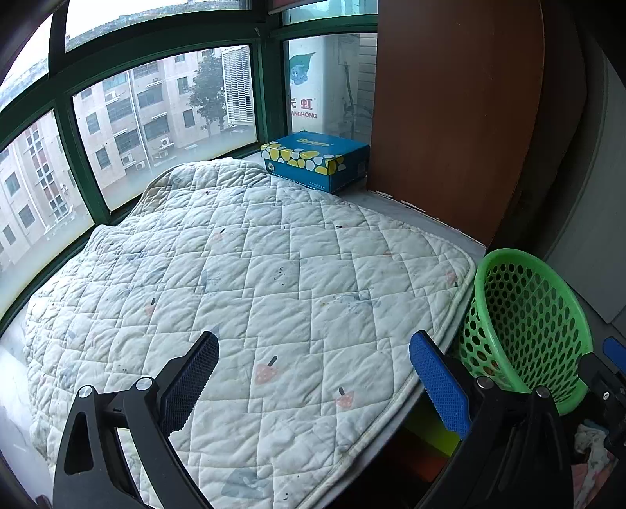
Estimate the distance between the camera and the brown panel seen at x=453, y=116. I need it in inches. 11.6
Who's closer to the camera, the surface at x=180, y=298 or the blue box seen at x=314, y=161? surface at x=180, y=298
The surface at x=156, y=131 farther than the surface at x=461, y=202 by, in inches? 4.7
